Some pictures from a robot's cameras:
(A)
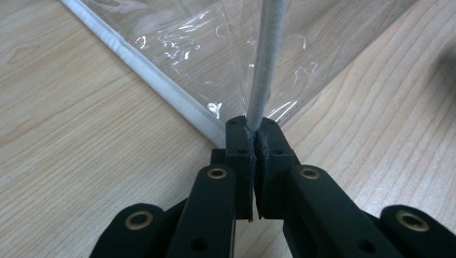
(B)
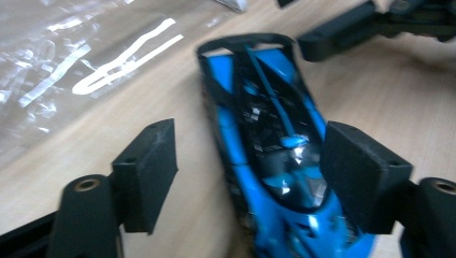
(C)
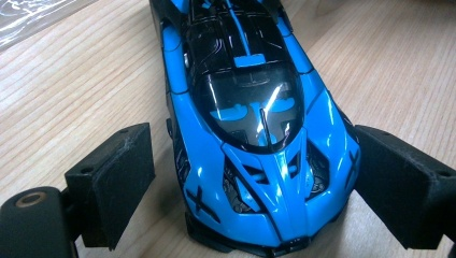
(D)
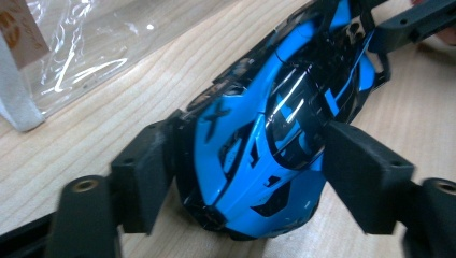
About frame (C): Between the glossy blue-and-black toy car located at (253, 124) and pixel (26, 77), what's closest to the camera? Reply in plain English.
That's the glossy blue-and-black toy car located at (253, 124).
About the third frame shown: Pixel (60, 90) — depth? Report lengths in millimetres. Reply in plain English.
Its depth is about 117 millimeters.
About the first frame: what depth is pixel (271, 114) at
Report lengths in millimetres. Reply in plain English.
Estimated at 131 millimeters.
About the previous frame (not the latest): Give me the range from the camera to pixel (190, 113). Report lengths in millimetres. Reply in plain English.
Depth: 79 millimeters.
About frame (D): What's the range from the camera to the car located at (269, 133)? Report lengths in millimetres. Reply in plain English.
The depth is 82 millimeters.
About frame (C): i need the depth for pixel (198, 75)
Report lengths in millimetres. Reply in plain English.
I'd estimate 80 millimeters.
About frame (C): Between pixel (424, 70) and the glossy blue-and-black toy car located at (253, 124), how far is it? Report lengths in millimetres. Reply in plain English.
About 126 millimeters, straight-line.
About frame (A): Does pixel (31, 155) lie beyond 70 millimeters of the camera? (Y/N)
Y
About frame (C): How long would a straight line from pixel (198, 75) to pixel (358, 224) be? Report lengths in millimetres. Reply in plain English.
I'd say 87 millimeters.
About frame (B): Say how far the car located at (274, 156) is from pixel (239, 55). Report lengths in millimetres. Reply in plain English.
Close to 72 millimeters.
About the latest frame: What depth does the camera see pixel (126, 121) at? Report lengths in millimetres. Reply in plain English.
122 millimeters from the camera.
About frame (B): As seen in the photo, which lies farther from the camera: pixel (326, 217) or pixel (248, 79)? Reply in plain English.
Pixel (248, 79) is further away.
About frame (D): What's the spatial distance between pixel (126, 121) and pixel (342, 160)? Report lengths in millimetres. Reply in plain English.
The distance is about 103 millimeters.
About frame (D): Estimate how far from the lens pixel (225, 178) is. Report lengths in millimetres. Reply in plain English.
The depth is 79 millimeters.
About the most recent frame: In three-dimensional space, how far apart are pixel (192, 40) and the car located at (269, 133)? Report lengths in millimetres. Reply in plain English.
Somewhere around 110 millimeters.
